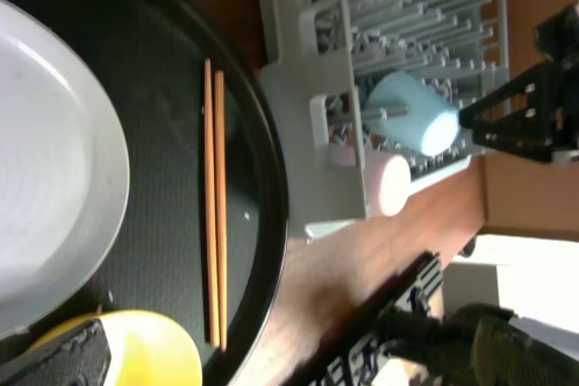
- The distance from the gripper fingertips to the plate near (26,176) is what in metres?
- 0.214m
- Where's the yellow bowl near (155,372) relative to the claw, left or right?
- left
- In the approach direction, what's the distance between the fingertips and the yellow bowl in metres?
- 0.118m
